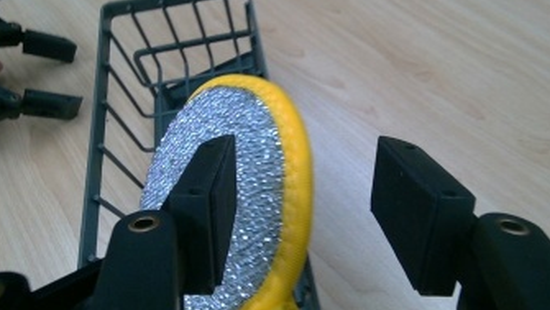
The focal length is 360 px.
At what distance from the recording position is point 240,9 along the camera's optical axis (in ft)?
1.166

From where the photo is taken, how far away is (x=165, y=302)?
5.2 cm

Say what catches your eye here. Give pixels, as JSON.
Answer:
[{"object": "rack", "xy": [168, 5]}]

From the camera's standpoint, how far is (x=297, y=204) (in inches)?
4.69

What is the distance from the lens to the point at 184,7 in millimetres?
359

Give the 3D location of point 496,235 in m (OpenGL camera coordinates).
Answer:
(0.041, -0.015, -0.066)

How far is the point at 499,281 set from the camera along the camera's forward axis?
5.9 centimetres

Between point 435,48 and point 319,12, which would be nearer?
point 435,48

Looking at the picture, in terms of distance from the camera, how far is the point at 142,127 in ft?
0.974

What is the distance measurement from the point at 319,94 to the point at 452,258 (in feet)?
0.768

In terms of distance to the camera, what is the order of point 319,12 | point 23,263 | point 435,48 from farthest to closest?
point 319,12 → point 435,48 → point 23,263

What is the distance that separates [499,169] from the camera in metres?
0.255

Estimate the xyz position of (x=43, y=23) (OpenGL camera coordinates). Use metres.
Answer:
(-0.237, 0.135, -0.364)

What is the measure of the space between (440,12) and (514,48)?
7.2 cm

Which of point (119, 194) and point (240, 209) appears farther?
point (119, 194)

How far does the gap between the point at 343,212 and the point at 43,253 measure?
0.700ft

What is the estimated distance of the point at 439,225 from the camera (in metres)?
0.074

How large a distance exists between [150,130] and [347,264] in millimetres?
187
